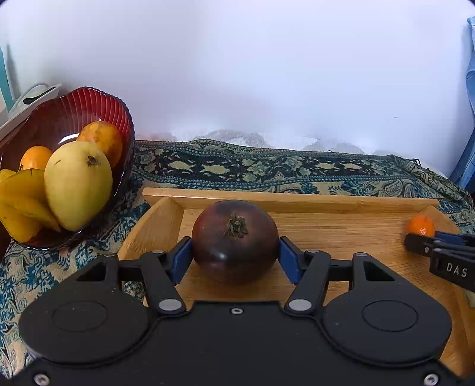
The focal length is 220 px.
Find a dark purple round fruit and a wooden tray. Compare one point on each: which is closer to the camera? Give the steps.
Dark purple round fruit: pixel (234, 237), depth ≈ 13.2 cm
Wooden tray: pixel (340, 225), depth ≈ 20.7 cm
Compare the depths: 13.2 < 20.7
Closer: dark purple round fruit
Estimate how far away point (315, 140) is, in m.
0.398
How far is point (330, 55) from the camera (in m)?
0.300
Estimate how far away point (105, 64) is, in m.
0.311
